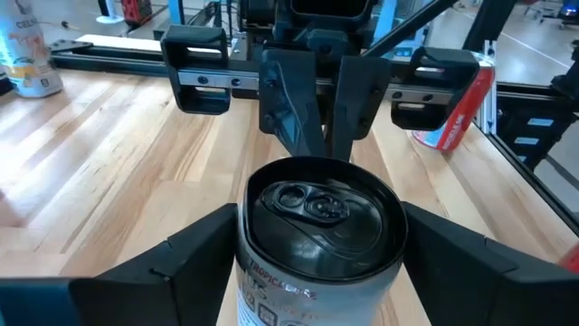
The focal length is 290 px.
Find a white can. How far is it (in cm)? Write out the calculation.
Location: (292, 294)
Edges: (238, 241), (404, 241)
Size in the image = 404 - 238 = 166 px
Actual size ~ 5.1 cm
Distance = focal length * actual size / size in the image = 290 * 5.1 / 166 = 8.9 cm
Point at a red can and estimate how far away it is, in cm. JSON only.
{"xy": [441, 139], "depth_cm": 39.2}
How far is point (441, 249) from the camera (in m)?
0.077
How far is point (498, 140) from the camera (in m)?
0.445
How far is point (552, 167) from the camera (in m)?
1.895
